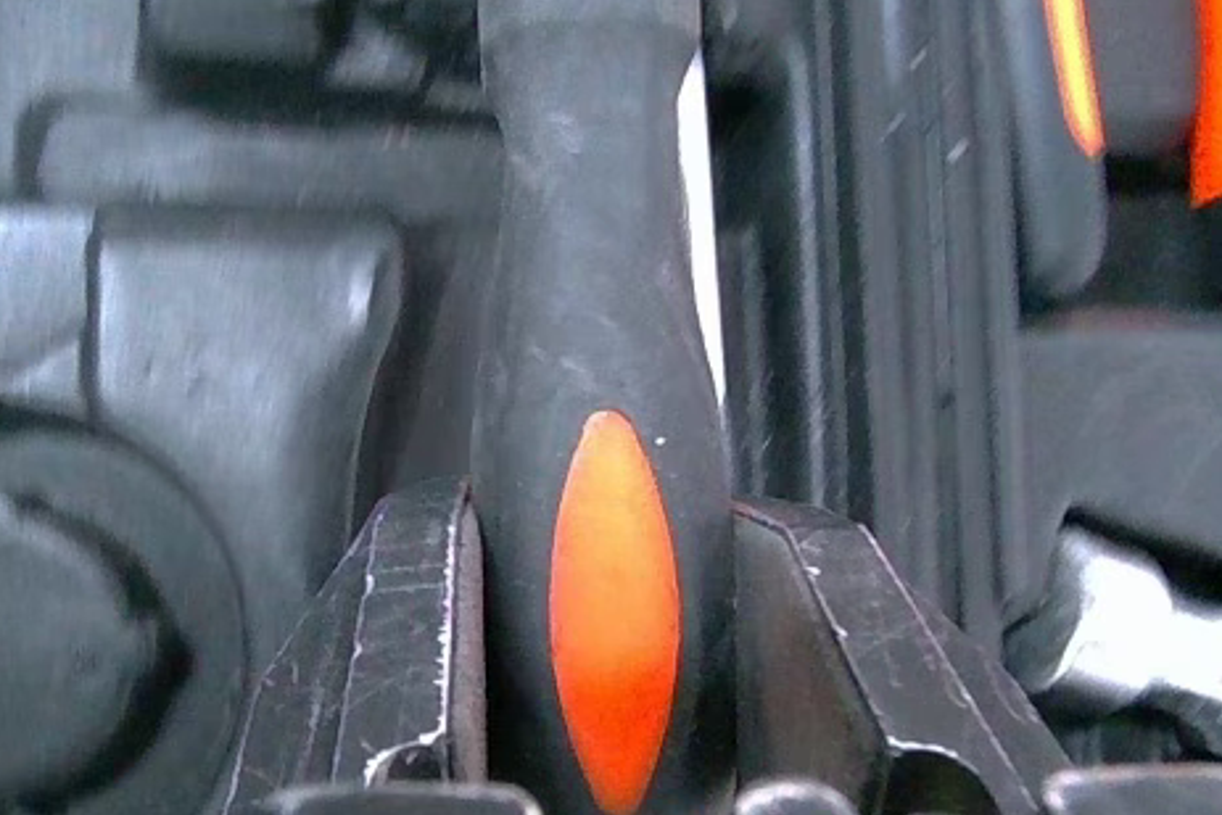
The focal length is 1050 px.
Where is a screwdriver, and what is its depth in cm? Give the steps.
Pixel: (597, 433)
Edges: (482, 363), (706, 351)
Size in the image = sqrt((706 - 482)**2 + (363 - 351)**2) = 224 px
True size ~ 1.8 cm
Distance = focal length * true size / size in the image = 1050 * 1.8 / 224 = 8.4 cm
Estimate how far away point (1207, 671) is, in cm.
13.4
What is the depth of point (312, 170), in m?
0.133
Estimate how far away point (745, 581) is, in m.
0.085
